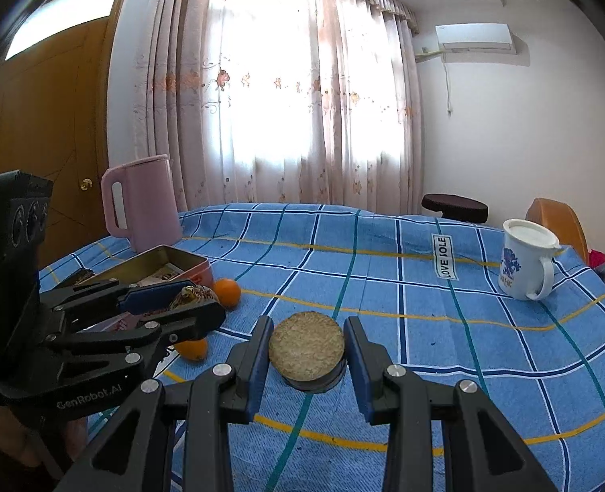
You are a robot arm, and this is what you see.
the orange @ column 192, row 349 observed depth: 0.199 m
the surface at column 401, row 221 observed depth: 0.413 m
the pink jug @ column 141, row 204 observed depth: 0.465 m
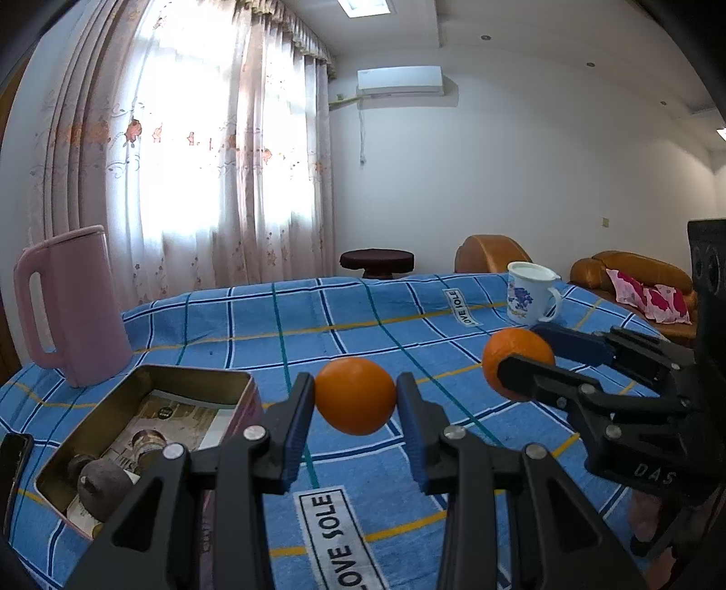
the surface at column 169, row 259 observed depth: 1.018 m
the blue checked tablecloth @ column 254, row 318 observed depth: 0.418 m
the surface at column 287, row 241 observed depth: 1.902 m
